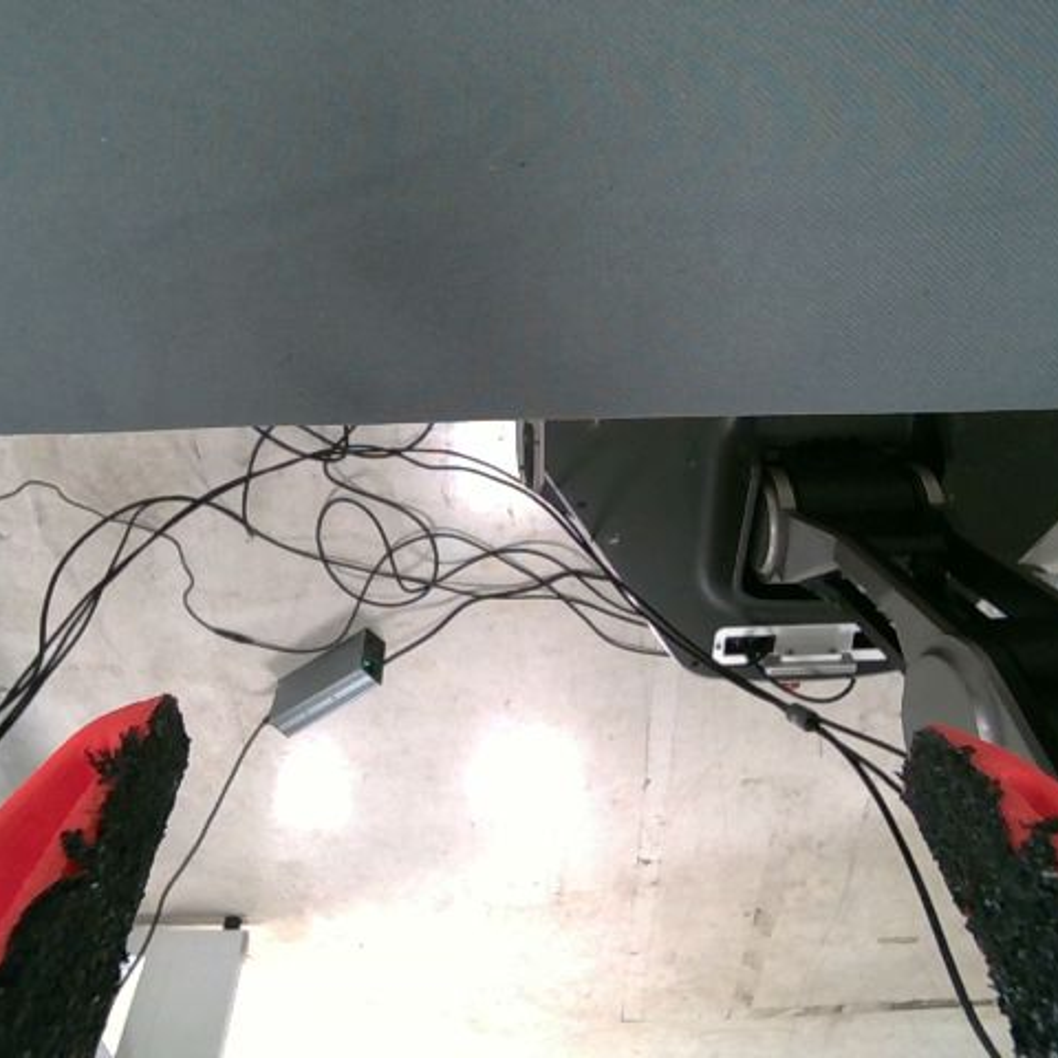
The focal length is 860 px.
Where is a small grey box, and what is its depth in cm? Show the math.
Location: (349, 671)
Endpoints: (269, 716), (385, 648)
Size in the image = √((385 - 269)² + (716 - 648)²) = 134 px
Real size ≈ 22.1 cm
Depth = focal length · real size / size in the image = 860 · 22.1 / 134 = 141.8 cm
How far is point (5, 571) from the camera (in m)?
1.37
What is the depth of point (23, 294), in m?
0.20
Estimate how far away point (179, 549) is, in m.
1.34
